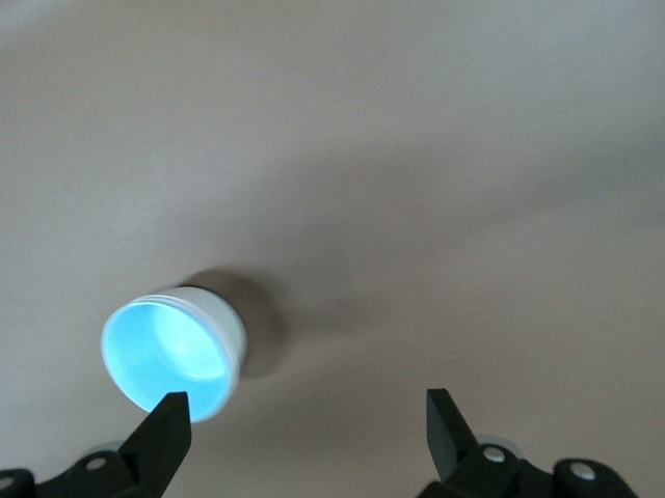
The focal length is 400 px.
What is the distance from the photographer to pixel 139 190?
1.157ft

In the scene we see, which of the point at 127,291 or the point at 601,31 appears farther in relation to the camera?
the point at 127,291

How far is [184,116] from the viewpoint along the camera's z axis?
1.067 ft

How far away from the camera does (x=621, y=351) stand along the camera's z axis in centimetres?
30.4

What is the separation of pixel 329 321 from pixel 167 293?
0.452 feet

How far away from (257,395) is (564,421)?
27.7cm

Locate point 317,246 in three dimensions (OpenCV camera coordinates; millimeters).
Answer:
(-15, -4, 334)

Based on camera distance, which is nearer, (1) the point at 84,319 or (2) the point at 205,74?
(2) the point at 205,74

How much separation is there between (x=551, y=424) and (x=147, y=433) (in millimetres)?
336

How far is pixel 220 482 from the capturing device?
0.449 m

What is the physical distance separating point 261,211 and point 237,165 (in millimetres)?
42

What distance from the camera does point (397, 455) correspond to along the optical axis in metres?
0.383

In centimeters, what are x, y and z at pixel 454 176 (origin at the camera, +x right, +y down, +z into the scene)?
(8.7, -5.4, 29.3)

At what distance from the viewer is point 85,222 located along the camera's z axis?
1.228 feet

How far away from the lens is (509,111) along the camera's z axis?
27.1 centimetres

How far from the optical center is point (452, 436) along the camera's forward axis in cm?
11.5

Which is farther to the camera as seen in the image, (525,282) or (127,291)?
(127,291)
